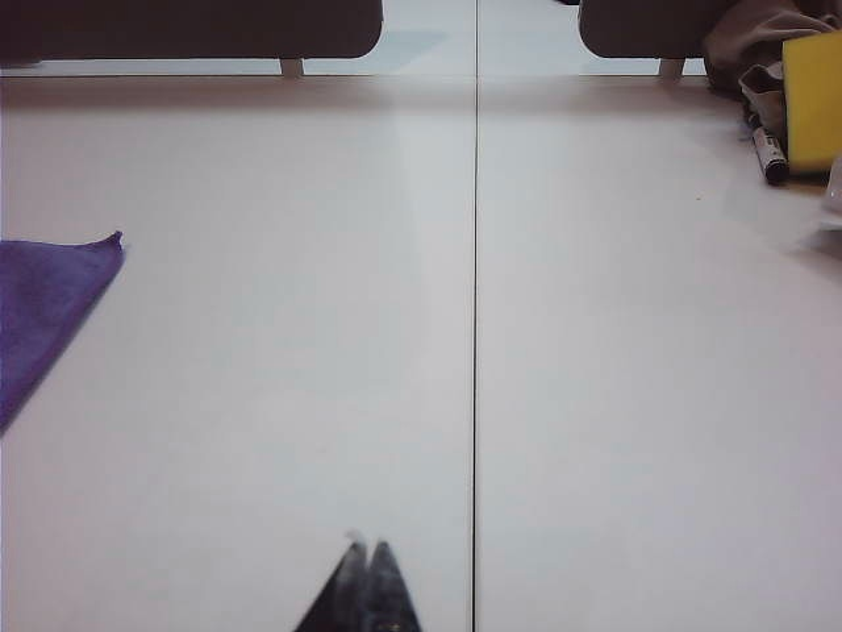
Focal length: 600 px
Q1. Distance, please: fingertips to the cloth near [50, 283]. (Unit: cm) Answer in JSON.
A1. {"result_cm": 32.7}

